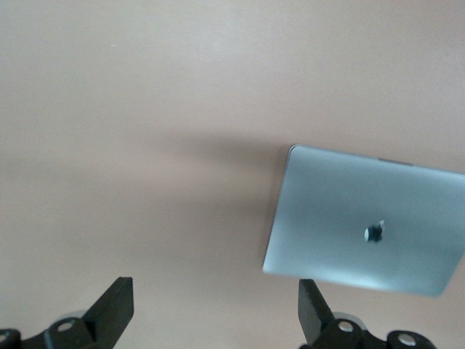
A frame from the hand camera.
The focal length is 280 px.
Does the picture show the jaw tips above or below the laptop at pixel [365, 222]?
Below.
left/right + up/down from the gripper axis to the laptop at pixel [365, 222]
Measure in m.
0.206 metres right, 0.027 metres down.
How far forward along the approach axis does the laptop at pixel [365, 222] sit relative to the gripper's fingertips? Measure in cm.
Approximately 25.4 centimetres.
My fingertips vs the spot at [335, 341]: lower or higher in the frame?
Higher.
